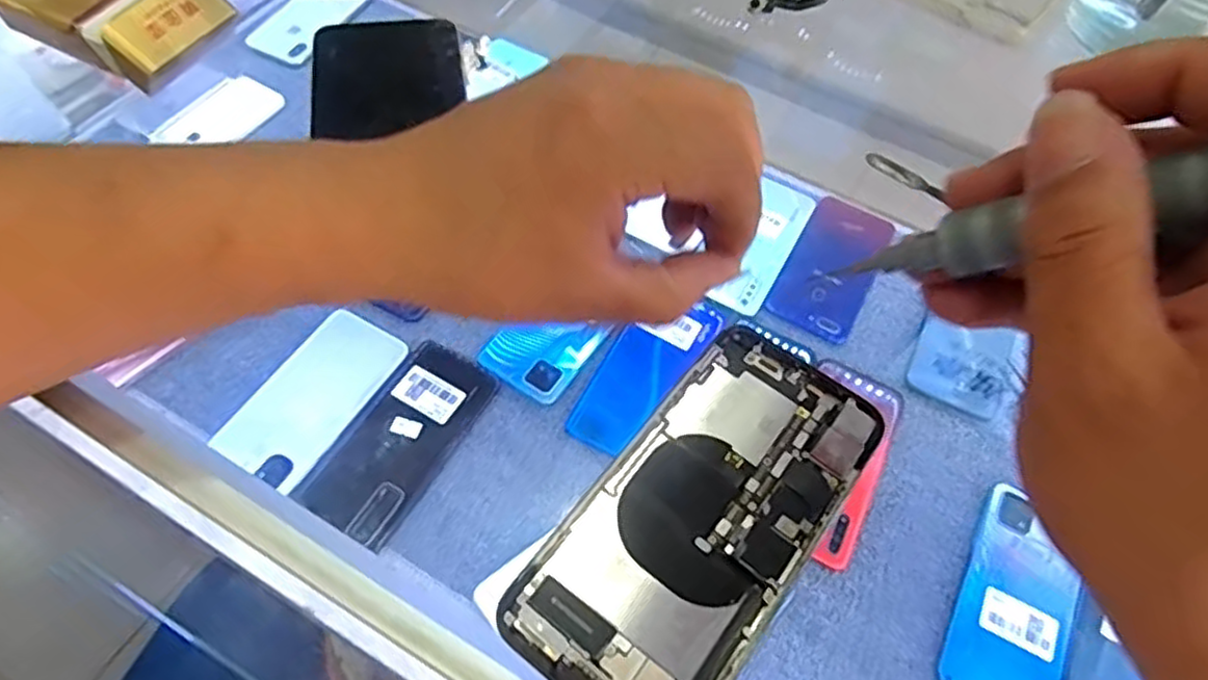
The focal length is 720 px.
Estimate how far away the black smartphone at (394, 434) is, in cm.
53.3
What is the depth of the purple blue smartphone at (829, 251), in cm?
64.8
